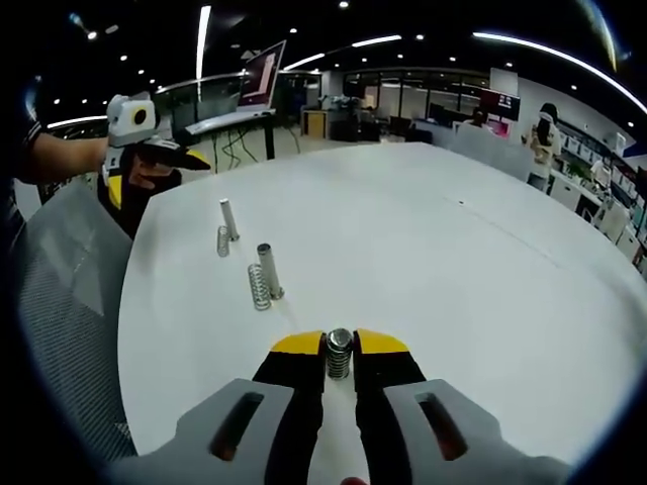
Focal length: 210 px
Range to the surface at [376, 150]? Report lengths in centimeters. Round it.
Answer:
74 cm or so.
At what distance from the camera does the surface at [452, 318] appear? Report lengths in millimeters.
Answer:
It's about 168 mm away.
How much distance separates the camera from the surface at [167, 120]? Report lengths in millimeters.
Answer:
3645 mm, roughly.
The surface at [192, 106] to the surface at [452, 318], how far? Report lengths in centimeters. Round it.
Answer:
Best guess: 630 cm.
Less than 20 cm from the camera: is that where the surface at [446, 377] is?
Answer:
Yes
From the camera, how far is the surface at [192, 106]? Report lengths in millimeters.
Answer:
Roughly 3869 mm.
